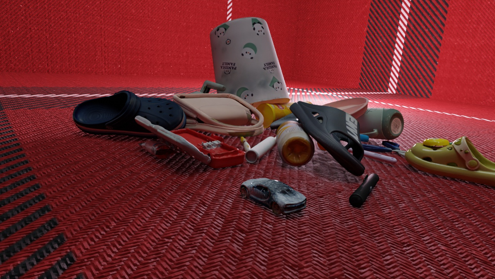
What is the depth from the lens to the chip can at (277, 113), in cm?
107.3
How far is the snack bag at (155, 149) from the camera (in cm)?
67.5
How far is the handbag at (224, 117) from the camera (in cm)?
86.3
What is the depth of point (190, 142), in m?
0.649
